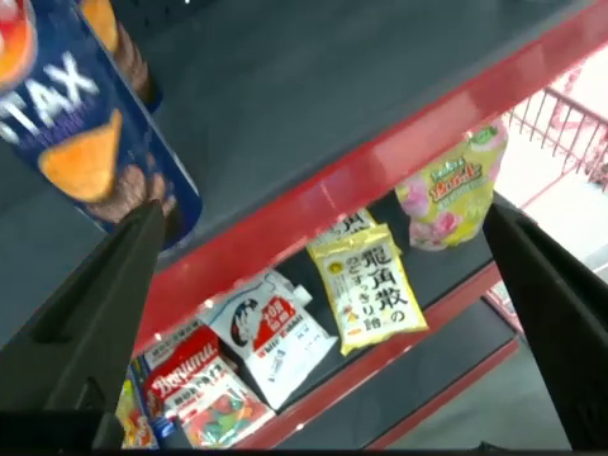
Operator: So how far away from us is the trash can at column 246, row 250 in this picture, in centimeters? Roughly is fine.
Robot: I'd need a view that shows the trash can, and this one doesn't.
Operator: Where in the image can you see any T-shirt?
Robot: I can't tell, because I don't see any T-shirt.
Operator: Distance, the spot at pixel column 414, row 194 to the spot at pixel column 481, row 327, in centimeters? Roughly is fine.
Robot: 54 centimetres
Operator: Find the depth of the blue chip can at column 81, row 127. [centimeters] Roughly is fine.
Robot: 19 centimetres
